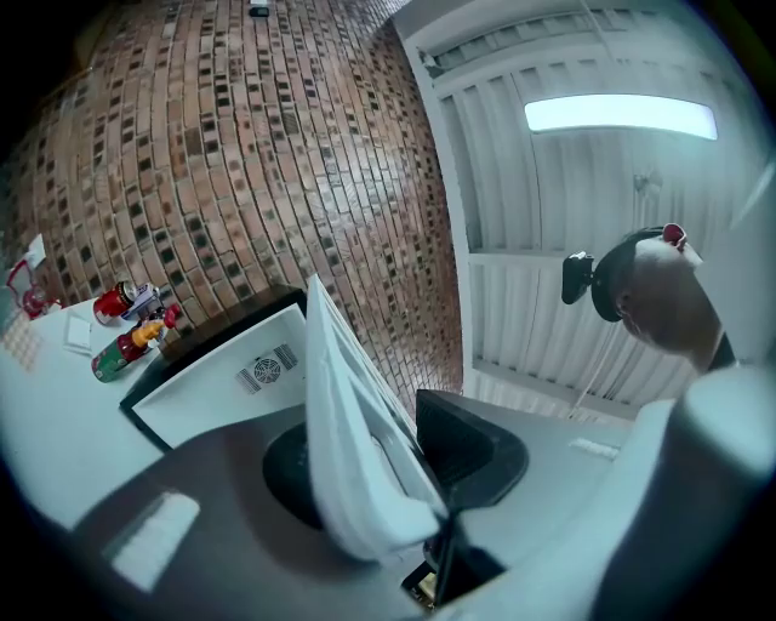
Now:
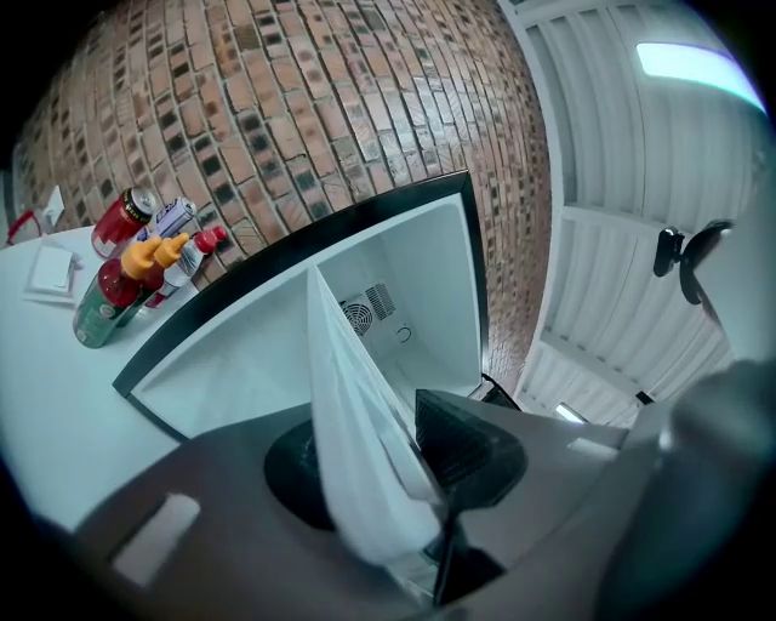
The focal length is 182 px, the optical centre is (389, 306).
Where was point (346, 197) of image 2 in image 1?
[262, 280]
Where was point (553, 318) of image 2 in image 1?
[481, 348]
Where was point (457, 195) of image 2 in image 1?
[294, 304]
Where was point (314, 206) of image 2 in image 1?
[240, 288]
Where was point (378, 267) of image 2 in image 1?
[282, 332]
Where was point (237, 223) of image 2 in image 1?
[186, 300]
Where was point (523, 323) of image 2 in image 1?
[445, 357]
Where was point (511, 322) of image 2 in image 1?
[430, 358]
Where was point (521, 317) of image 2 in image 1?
[442, 352]
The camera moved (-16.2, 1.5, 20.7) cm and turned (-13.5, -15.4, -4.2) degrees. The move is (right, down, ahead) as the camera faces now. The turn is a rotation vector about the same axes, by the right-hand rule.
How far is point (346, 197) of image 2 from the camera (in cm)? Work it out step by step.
Same point in image 1: (262, 280)
Lens distortion: too large to triangulate
Estimated depth ≈ 41.5 cm
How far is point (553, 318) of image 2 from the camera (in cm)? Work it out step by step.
Same point in image 1: (481, 348)
Lens distortion: too large to triangulate
Estimated depth ≈ 170.1 cm
